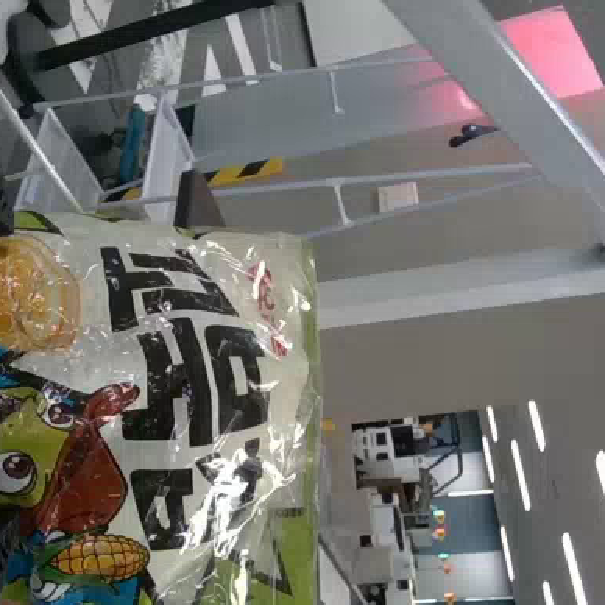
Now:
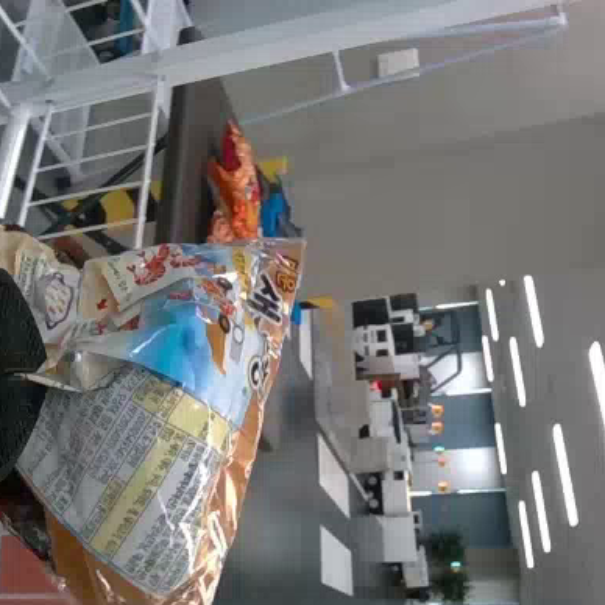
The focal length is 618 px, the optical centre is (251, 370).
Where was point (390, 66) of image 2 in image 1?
[390, 199]
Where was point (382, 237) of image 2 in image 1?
[386, 364]
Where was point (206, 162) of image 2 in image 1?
hidden
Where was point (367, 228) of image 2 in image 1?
[370, 355]
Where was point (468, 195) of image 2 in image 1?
[473, 324]
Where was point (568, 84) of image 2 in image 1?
[569, 222]
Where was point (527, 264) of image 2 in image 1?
[535, 389]
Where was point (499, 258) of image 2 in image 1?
[506, 383]
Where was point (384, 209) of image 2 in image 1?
[387, 337]
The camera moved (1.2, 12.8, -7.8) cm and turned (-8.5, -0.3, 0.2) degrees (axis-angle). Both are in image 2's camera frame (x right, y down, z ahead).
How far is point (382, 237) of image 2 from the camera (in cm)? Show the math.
In image 1: (386, 364)
Lens distortion: small
Corrected for the turn = (386, 364) rotated by (8.5, 0.3, -0.2) degrees = (391, 271)
Disparity in y = 271 − 237 = 34 px
Pixels from centre = 271 − 370 = -99 px
Depth = (focal length × move down − pixels from centre × move ahead) / disparity = (618 × 12.8 − (-99) × (-7.8)) / 34 = (7910.4 − 772.2) / 34 = 7138.2 / 34 = 209.9 cm
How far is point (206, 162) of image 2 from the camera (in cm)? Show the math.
In image 1: hidden, so can't triangulate
Estimated depth ≈ 127.6 cm
